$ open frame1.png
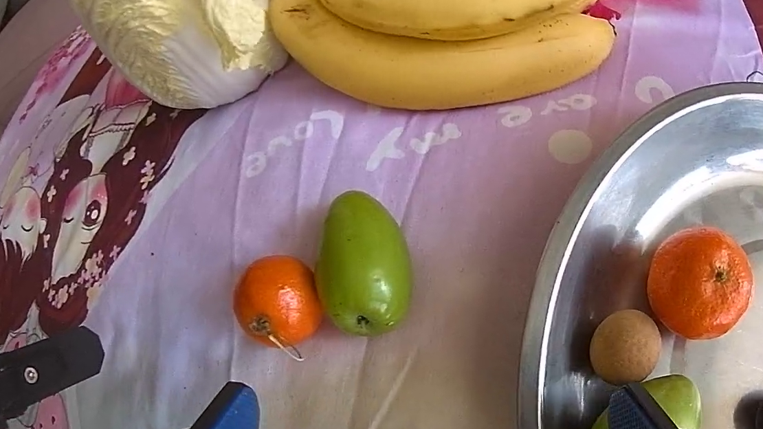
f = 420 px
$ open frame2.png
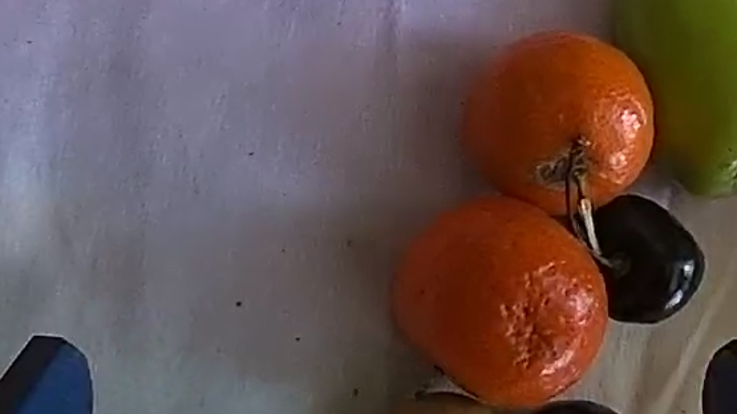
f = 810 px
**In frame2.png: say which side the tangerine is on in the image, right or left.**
right

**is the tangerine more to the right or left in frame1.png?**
right

